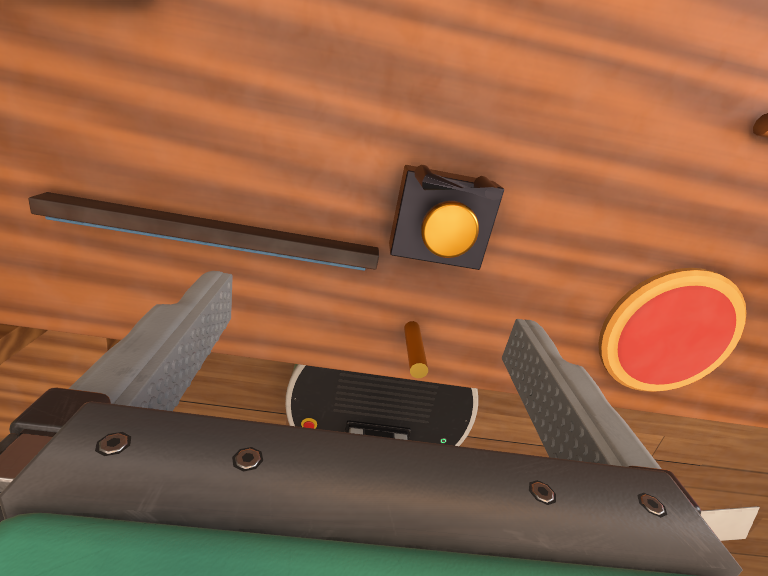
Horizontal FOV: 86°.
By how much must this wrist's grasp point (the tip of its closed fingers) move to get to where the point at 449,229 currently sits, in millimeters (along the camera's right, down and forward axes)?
(67, -68, 232)

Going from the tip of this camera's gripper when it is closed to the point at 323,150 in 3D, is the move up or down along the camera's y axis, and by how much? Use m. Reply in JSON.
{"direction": "up", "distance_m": 0.155}

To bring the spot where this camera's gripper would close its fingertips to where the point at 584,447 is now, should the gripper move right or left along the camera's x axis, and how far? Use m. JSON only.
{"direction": "right", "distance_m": 0.057}

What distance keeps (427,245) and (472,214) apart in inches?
2.03

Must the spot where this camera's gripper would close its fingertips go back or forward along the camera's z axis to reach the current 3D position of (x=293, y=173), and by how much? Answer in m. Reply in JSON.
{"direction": "forward", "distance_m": 0.274}

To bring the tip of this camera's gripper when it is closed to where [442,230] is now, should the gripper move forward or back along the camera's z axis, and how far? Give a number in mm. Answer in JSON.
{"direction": "forward", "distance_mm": 232}

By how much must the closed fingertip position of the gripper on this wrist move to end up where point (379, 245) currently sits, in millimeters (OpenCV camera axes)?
(-2, -61, 311)

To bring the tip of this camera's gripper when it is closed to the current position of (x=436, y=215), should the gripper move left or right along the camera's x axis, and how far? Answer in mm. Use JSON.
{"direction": "right", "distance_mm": 53}

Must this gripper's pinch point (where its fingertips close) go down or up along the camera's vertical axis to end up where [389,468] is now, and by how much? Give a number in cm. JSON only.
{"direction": "down", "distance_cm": 1.9}

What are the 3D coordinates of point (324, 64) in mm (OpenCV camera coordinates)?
(-57, -215, 396)

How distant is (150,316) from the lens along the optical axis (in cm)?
11.9

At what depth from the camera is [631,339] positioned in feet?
1.708

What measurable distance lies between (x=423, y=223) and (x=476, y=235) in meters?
0.053

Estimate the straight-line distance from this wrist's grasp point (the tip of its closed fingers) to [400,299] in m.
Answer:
0.342

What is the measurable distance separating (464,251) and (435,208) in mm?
52

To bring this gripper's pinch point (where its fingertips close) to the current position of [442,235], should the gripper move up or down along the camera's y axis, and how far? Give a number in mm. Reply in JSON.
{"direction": "up", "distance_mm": 63}

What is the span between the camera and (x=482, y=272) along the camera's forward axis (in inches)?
19.39

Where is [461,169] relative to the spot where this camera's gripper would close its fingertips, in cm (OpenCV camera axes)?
(8.7, -13.9, 27.7)

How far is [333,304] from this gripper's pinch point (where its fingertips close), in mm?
346

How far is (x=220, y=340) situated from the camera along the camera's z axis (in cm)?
52.3
